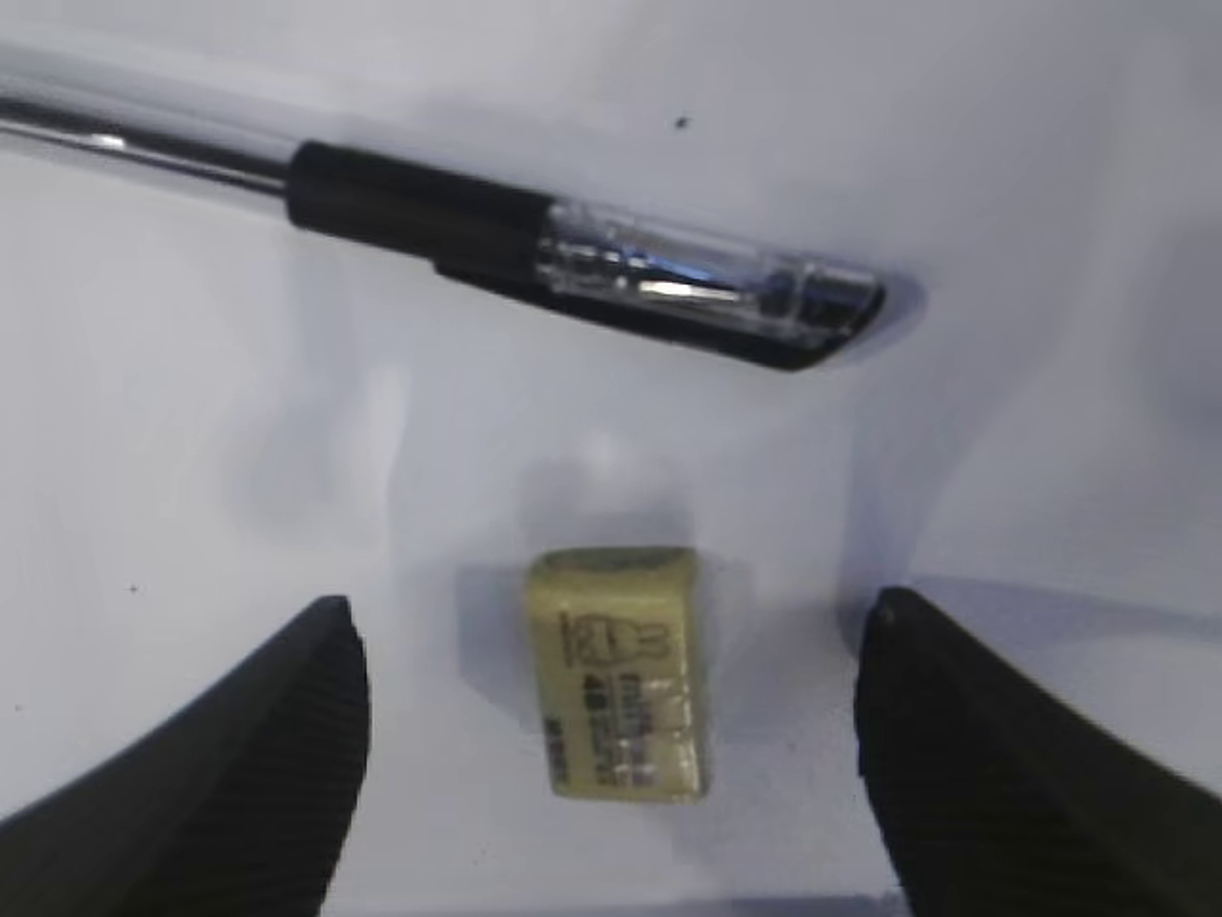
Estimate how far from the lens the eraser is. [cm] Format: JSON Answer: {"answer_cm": 11.9}
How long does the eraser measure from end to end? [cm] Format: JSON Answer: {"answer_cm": 3.3}
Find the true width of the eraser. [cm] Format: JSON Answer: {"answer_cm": 2.1}
